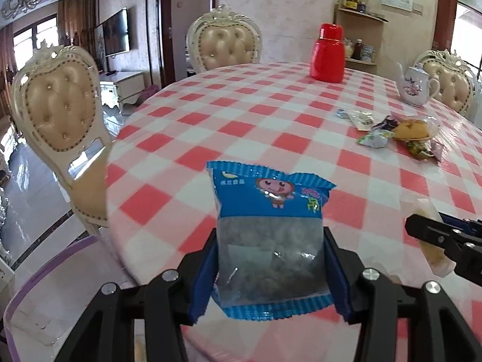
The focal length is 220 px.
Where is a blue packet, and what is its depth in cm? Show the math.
Position in the image: (269, 223)
Opposite edges: (217, 240), (322, 242)
Apparent span = √((322 − 217)² + (242 − 240)²) = 105 px
Physical span ≈ 5.1 cm
Distance = focal length × physical span / apparent span = 220 × 5.1 / 105 = 10.7 cm
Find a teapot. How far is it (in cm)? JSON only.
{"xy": [414, 85], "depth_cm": 63.2}
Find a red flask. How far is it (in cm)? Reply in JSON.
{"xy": [329, 55], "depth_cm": 70.1}
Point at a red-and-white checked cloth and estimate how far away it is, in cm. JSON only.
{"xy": [269, 114], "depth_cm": 47.0}
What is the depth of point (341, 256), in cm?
9.0
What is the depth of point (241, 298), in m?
0.092
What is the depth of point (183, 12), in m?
2.096
